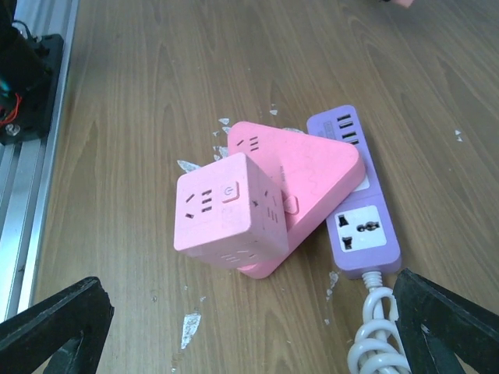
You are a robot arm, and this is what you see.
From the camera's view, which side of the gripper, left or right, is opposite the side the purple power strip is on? left
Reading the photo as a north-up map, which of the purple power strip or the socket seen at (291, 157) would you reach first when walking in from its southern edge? the purple power strip
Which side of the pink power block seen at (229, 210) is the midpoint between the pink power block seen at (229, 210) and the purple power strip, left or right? right
